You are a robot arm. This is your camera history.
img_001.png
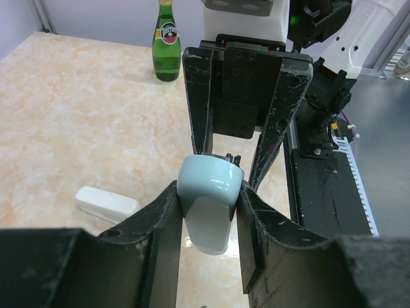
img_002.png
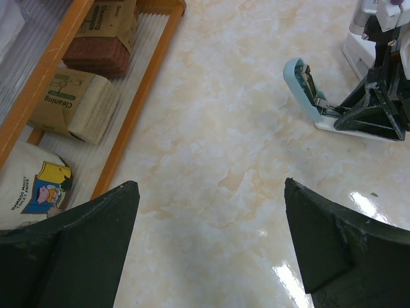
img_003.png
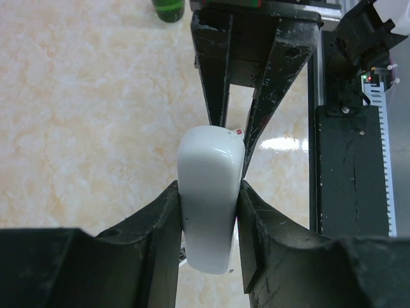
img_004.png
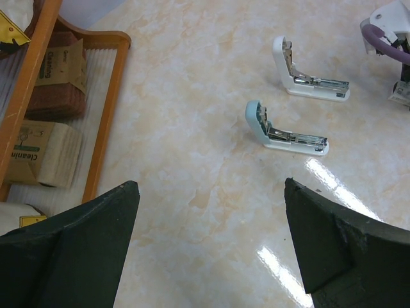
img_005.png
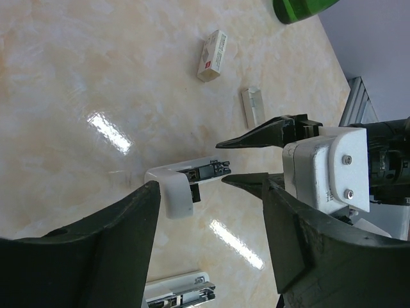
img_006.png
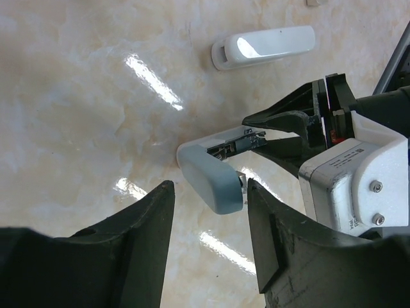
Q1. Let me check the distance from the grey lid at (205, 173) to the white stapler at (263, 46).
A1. 15.2 cm

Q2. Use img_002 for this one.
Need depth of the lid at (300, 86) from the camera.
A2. 29.4 cm

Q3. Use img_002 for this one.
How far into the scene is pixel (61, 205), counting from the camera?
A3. 37.4 cm

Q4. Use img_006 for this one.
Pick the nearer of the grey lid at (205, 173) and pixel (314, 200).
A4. Pixel (314, 200)

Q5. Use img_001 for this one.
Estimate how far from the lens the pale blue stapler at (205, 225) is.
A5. 13.0 cm

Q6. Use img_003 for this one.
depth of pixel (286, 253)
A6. 4.4 cm

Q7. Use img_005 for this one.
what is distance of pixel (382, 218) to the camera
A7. 68.5 cm

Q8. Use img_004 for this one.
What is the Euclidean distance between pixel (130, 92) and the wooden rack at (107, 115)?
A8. 7.1 cm

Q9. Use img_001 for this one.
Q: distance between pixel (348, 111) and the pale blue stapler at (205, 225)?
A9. 61.1 cm

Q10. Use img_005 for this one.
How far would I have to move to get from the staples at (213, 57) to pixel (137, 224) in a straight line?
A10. 23.5 cm

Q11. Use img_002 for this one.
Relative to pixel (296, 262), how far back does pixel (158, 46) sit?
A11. 13.3 cm

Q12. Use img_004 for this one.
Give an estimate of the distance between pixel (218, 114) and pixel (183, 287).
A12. 29.0 cm

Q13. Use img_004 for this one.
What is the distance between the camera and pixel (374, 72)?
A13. 43.8 cm

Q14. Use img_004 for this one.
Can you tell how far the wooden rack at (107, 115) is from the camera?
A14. 44.9 cm

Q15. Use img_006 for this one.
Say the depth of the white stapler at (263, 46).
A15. 24.1 cm

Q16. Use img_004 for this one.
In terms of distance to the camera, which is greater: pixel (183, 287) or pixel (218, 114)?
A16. Pixel (218, 114)

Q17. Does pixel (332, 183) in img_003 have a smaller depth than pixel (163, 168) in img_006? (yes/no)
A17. No

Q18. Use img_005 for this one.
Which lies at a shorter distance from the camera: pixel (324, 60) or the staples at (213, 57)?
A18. The staples at (213, 57)

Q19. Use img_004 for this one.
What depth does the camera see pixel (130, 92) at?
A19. 48.9 cm

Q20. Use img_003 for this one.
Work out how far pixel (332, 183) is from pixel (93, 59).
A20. 52.2 cm

